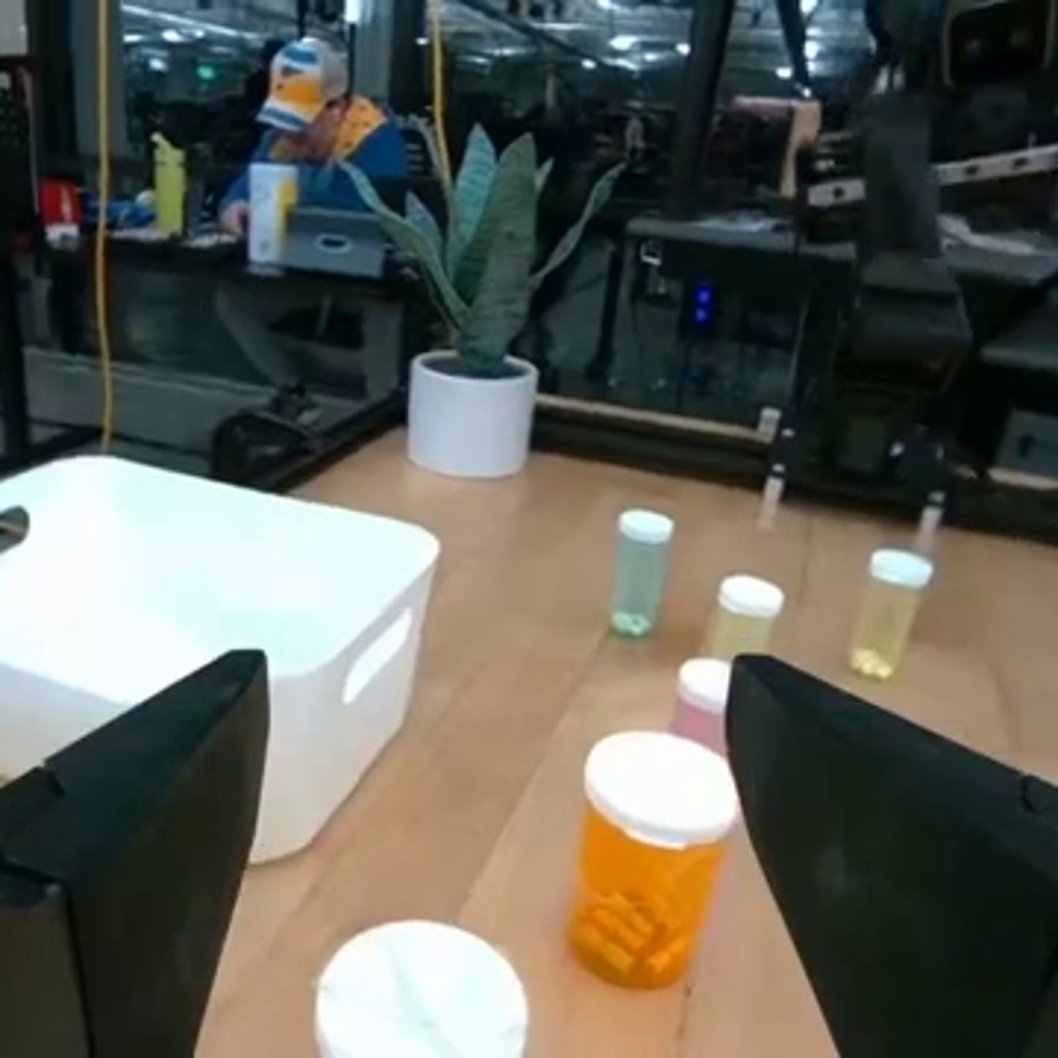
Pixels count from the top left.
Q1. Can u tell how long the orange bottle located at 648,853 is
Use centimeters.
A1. Looks like 7.5cm.

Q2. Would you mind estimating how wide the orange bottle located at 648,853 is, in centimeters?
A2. Around 3.9cm, I'd say.

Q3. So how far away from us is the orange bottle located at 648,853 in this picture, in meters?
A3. 0.263m from the camera.

